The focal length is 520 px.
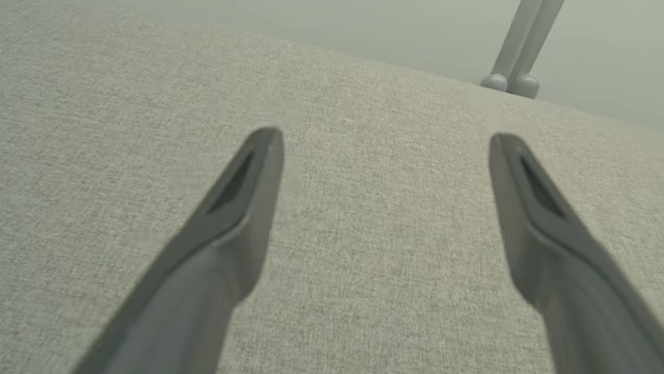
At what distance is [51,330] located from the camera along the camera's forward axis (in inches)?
8.06

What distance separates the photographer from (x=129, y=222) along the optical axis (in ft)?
0.803

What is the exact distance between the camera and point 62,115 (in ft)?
0.958

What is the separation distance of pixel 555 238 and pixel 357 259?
179 mm

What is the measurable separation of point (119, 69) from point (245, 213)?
29.3 centimetres

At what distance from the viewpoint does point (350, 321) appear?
22.8 cm

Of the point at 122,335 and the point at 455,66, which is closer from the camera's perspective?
the point at 122,335

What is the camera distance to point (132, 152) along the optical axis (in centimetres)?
27.9

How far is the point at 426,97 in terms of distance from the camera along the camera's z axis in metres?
0.390

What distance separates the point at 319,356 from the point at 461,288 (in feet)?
0.255

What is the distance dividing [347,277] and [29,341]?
0.126 m

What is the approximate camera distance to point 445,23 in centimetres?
69.7

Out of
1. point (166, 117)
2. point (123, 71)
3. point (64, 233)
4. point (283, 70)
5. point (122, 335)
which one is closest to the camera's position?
point (122, 335)

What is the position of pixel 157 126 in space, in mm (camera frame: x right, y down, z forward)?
(-99, -35, 298)

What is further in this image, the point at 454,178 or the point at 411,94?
the point at 411,94

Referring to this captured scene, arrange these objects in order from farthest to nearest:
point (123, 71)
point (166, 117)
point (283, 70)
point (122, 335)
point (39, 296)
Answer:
point (283, 70) > point (123, 71) > point (166, 117) > point (39, 296) > point (122, 335)

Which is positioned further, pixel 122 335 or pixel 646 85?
pixel 646 85

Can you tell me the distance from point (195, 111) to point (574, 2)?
594 millimetres

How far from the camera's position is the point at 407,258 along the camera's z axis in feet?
0.845

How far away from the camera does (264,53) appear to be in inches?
15.62

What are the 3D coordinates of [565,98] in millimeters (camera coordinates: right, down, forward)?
(369, -138, 771)

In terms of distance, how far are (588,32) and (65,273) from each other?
72.8 centimetres

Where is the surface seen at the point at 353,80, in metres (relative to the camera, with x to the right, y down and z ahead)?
(0.017, -0.083, 0.391)
